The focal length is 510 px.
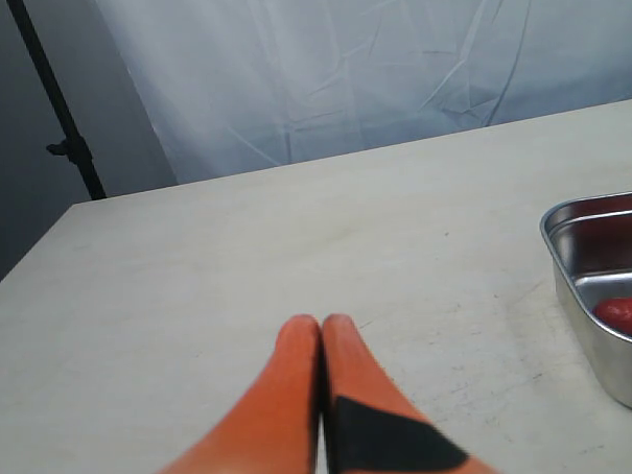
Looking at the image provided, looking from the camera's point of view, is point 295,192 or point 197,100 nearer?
point 295,192

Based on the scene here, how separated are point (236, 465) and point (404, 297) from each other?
14.79 inches

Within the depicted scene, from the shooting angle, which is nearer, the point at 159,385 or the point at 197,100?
the point at 159,385

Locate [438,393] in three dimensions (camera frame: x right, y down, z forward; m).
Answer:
(0.080, 0.102, 0.344)

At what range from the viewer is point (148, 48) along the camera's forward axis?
70.6 centimetres

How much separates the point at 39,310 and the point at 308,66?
17.71 inches

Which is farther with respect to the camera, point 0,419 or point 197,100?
point 197,100

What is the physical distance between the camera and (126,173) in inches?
32.59

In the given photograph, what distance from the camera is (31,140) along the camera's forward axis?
899 millimetres

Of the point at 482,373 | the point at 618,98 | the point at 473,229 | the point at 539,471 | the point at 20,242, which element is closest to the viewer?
the point at 539,471

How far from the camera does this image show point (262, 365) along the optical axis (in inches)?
15.60

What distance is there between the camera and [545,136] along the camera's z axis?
0.62 metres

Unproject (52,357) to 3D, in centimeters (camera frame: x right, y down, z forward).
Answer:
(-23.2, 10.6, 46.1)

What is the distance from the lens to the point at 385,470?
0.06 meters

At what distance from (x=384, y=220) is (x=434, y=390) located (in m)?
0.23

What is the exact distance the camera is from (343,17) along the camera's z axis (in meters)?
0.67

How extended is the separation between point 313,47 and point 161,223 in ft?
1.02

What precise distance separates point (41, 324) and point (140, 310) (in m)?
0.10

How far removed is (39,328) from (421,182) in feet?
1.40

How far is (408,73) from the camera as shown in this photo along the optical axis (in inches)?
27.83

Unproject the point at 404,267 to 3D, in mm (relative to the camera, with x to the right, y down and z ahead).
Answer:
(80, 28, 463)

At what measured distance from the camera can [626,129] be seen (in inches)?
23.34

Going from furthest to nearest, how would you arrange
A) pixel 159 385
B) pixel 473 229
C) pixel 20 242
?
pixel 20 242 > pixel 473 229 > pixel 159 385
